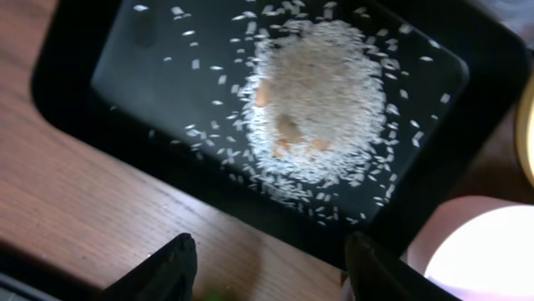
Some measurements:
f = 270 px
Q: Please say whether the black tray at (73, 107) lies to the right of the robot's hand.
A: no
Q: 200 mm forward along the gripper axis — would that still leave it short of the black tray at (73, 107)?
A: no
